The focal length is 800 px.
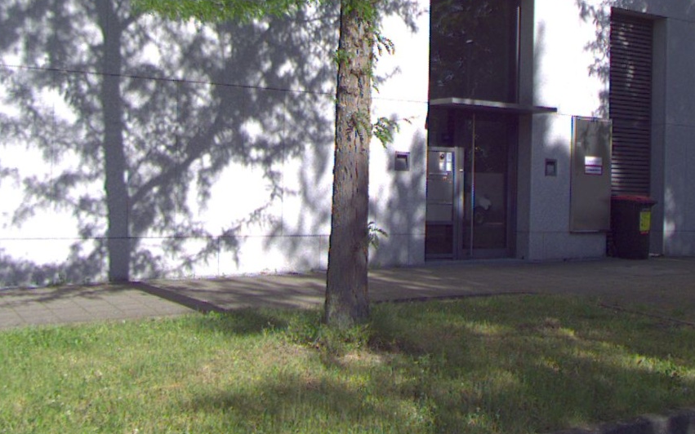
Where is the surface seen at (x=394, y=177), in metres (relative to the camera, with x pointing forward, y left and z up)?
(11.80, -0.69, 0.56)

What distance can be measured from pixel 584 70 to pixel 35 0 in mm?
8994

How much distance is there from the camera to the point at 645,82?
15.0 meters

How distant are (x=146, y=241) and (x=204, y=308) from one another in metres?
2.68

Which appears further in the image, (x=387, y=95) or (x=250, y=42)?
(x=387, y=95)

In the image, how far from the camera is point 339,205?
6.02 metres

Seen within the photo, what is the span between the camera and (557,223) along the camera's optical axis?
534 inches

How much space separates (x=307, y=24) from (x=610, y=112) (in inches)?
256

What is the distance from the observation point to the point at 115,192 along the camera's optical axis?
31.9 feet

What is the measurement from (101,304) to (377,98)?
17.5ft

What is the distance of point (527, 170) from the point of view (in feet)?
43.2

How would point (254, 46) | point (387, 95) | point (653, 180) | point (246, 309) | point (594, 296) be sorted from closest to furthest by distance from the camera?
point (246, 309), point (594, 296), point (254, 46), point (387, 95), point (653, 180)

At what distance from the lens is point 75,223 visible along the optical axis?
949 centimetres

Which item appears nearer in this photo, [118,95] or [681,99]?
[118,95]

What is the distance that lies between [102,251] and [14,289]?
124 cm

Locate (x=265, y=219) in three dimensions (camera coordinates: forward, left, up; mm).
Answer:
(10765, 1104, -19)

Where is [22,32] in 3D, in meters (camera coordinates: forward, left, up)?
(9.04, 3.71, 2.02)

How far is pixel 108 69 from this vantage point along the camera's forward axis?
9.57 metres

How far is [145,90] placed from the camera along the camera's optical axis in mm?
9815

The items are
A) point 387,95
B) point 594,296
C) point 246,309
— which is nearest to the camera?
point 246,309

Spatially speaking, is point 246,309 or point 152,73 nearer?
point 246,309

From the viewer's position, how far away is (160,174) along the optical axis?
998 cm

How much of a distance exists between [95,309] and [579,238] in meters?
9.01
